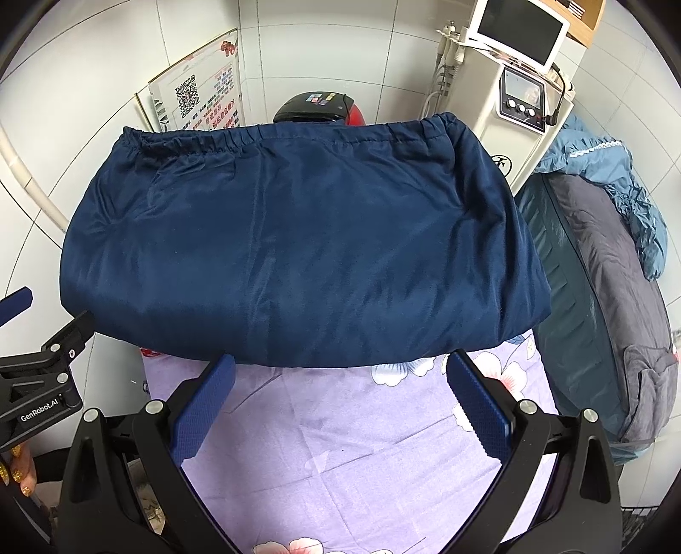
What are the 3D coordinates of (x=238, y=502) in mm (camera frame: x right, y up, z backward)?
(-188, -415, -350)

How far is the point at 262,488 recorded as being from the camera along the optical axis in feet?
1.215

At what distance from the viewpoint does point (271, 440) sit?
411 millimetres

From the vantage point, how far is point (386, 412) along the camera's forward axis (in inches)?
17.28

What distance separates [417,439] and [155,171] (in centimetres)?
73.5

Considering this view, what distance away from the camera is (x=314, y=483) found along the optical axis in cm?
38.6

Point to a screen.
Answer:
(523, 89)

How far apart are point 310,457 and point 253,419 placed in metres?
0.128

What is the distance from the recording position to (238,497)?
0.355 m

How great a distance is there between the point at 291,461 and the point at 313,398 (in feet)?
0.436

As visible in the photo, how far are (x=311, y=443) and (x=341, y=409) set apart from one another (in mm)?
88

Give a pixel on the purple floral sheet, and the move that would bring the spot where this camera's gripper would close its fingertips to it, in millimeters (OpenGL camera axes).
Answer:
(341, 448), offset (8, -261, -289)

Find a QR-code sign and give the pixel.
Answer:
[200,102]

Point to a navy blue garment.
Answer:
(298, 243)

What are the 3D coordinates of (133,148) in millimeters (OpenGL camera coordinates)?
(-442, 302, -381)

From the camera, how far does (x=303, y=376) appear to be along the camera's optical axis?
0.462 meters

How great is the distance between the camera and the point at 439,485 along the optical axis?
0.377 m

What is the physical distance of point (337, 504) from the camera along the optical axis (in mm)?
370
